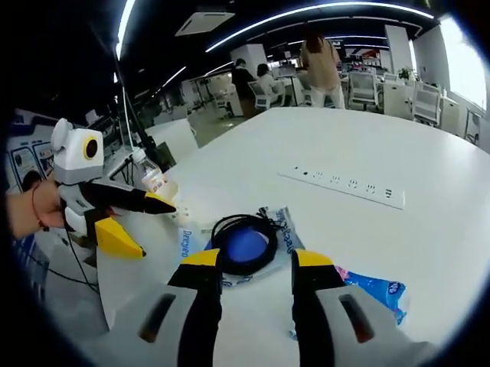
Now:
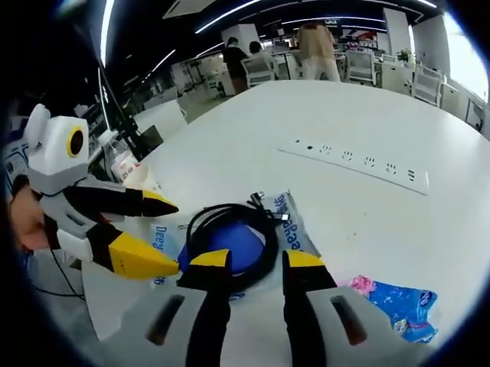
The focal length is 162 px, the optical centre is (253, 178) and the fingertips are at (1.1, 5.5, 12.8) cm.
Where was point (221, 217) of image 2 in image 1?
[236, 224]
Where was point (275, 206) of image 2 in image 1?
[276, 217]
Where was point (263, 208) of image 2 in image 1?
[267, 218]
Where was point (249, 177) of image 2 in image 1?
[254, 196]
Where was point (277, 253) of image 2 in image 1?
[276, 249]
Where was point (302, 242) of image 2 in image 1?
[293, 240]
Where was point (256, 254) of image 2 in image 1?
[261, 250]
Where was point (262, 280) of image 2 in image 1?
[264, 267]
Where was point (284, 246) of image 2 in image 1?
[281, 244]
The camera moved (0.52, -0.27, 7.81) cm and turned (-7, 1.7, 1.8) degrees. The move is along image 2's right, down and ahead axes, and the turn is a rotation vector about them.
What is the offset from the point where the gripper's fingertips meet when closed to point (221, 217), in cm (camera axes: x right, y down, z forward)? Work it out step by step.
Match in image 1: (236, 224)
Lens distortion: small
Corrected for the turn = (236, 224) rotated by (7, -1.7, -1.8) degrees = (233, 204)
Shift in y = 204 - 217 = -13 px
Pixels from centre = 204 - 178 = 26 px
Depth = (focal length * move down - pixels from centre * move ahead) / shift = (162 * (-0.27) - 26 * 7.81) / (-13) = (-43.74 - 203.06) / (-13) = -246.8 / (-13) = 19.0 cm
Right of the camera ~ -3.9 cm
Down from the camera ~ 4.8 cm
Offset = (right, down, depth) - fingertips = (-3.9, 4.8, 19.0) - (1.1, 5.5, 12.8) = (-5.0, -0.7, 6.2) cm
Between the fingers? no
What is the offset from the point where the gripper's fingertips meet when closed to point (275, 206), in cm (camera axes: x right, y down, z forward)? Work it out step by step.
Match in image 1: (276, 217)
Lens distortion: too large to triangulate
Depth ~ 20.2 cm
Right of the camera = (x - centre x) * depth / focal length = (275 - 253) * 20.2 / 162 = 2.7 cm
Down from the camera = (y - centre y) * depth / focal length = (206 - 178) * 20.2 / 162 = 3.5 cm
Offset = (right, down, depth) - fingertips = (2.7, 3.5, 20.2) - (1.1, 5.5, 12.8) = (1.6, -2.0, 7.4) cm
Between the fingers? no
